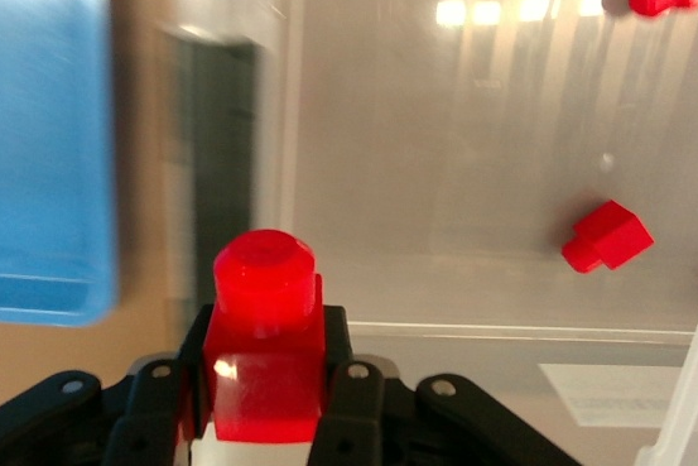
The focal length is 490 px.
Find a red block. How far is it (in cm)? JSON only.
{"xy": [265, 340], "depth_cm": 12.2}
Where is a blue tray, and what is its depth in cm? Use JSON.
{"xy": [4, 225], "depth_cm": 38.9}
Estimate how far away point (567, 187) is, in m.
0.39
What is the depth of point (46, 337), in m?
0.42
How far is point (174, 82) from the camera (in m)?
0.20
